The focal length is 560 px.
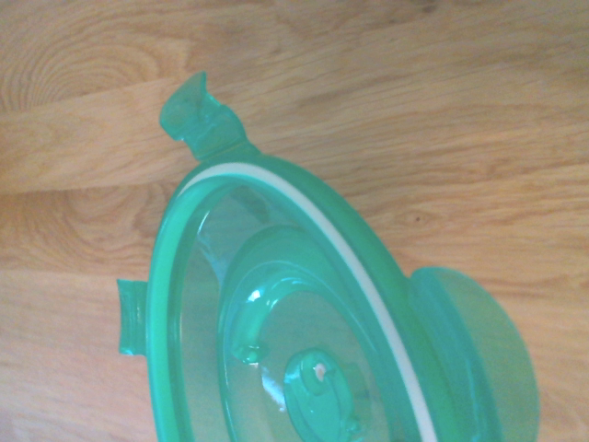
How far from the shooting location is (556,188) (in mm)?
179

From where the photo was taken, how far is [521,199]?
0.19 metres

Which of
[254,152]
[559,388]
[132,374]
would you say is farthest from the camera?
[132,374]

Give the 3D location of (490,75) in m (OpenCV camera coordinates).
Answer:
(0.063, -0.046, 0.183)

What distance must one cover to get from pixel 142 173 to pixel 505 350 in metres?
0.19

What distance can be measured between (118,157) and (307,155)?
0.12 metres

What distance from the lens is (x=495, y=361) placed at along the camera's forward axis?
0.646 ft

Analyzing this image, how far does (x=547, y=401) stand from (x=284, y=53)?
161 mm

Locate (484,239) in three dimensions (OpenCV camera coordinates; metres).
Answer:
(0.066, 0.008, 0.195)

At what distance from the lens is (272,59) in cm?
22.9

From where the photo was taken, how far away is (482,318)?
0.20m

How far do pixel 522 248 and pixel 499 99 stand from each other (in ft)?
0.16

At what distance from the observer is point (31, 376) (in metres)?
0.36

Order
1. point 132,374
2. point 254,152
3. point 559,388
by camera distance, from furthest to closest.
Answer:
point 132,374, point 254,152, point 559,388

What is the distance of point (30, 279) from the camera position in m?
0.35

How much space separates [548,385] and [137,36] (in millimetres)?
232

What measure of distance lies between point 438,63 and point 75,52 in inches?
7.90

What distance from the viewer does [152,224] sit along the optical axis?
28.6cm

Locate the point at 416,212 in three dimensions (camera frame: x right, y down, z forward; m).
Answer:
(0.045, -0.001, 0.207)

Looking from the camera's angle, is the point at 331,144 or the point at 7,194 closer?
the point at 331,144

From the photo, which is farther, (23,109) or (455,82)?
(23,109)

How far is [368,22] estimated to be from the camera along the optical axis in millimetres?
203

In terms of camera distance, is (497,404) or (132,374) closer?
(497,404)
